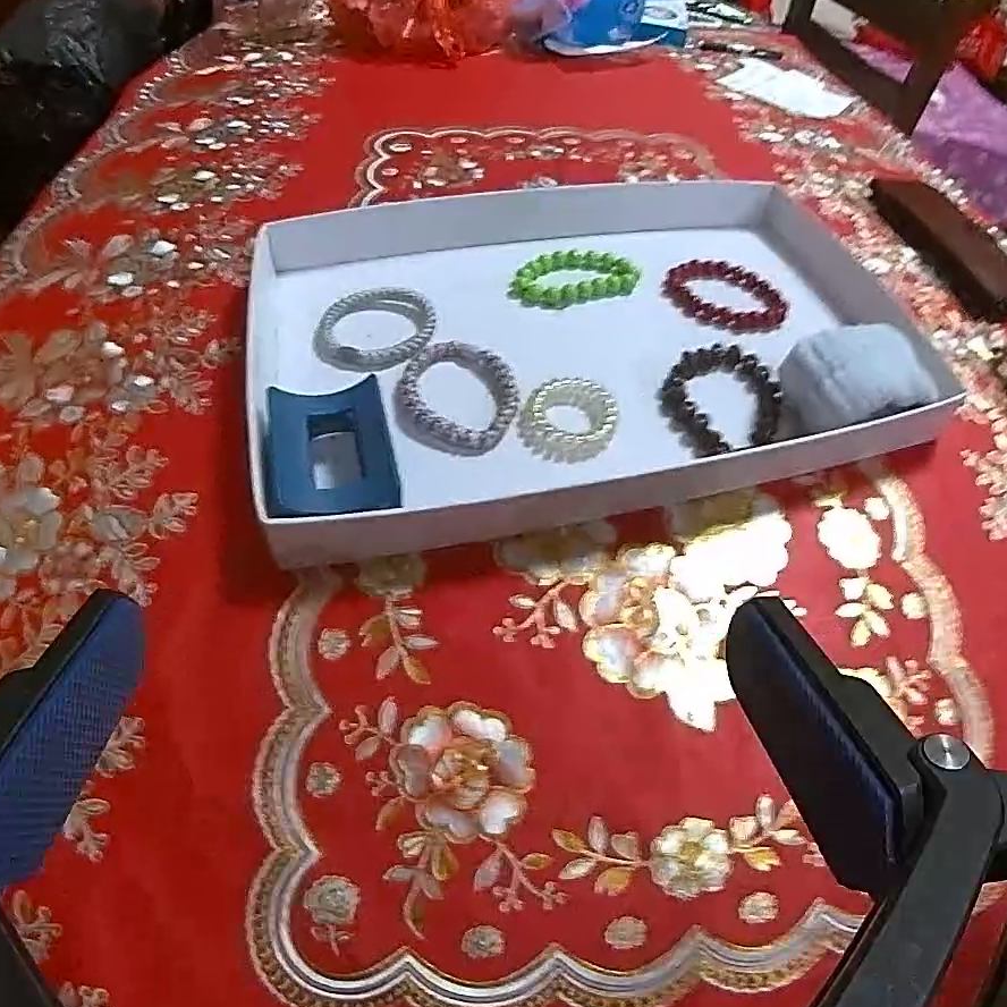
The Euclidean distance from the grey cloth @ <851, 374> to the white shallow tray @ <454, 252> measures 23.6 cm.
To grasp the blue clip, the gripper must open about 4.9 cm.
